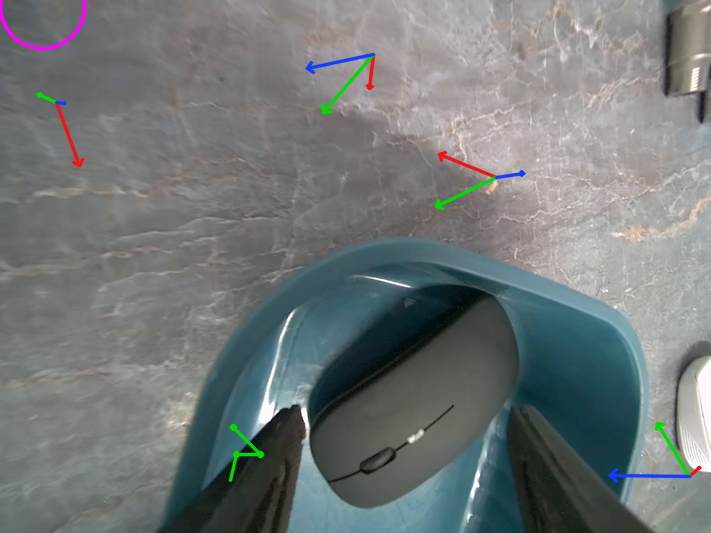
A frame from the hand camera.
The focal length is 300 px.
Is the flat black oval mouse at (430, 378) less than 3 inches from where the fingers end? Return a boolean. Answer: True
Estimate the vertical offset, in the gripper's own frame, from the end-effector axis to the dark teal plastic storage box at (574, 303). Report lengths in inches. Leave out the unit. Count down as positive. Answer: -1.2
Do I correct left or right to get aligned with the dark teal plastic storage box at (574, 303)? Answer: right
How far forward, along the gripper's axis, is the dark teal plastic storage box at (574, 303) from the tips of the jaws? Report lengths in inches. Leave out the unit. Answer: 0.9
